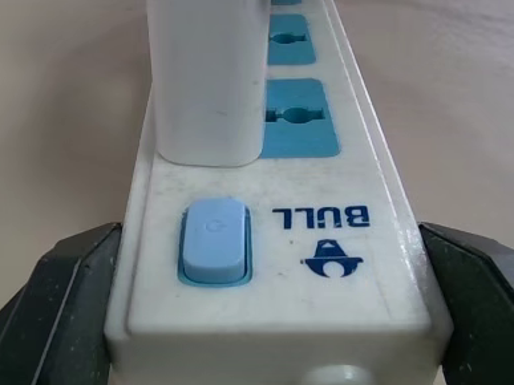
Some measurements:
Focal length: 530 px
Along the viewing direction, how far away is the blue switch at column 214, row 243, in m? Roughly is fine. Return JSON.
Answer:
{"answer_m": 0.09}
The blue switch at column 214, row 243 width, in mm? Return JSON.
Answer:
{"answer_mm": 12}
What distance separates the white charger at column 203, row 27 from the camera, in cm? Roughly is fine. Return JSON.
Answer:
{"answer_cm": 9}
